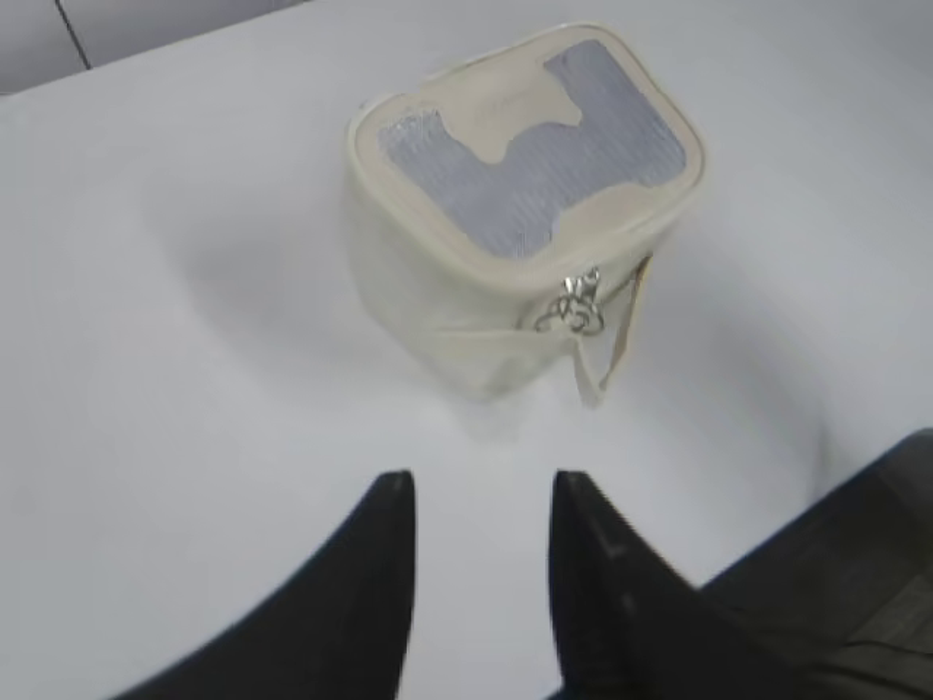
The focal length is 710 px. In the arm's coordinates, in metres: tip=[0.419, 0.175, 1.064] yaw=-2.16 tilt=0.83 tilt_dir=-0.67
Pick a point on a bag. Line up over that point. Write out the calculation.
Bag: at (497, 219)
Spot straight below the gripper: (422, 632)
Offset right in the image ≈ 0.026 m
Offset up in the image ≈ 0.179 m
Image right, in the arm's axes = (cos(yaw), sin(yaw)) = (cos(-2.16), sin(-2.16)) = (-0.556, -0.831)
Image up, in the arm's axes = (-sin(yaw), cos(yaw)) = (0.831, -0.556)
Move = offset right × image right + offset up × image up = 0.026 × (-0.556, -0.831) + 0.179 × (0.831, -0.556) = (0.134, -0.121) m
Goal = tip + move = (0.419, 0.175) + (0.134, -0.121) = (0.553, 0.054) m
Length of the move = √(0.134² + (-0.121)²) = 0.181 m
Lined up to begin with (within 0.02 m)? 0.181 ≥ 0.02, so no
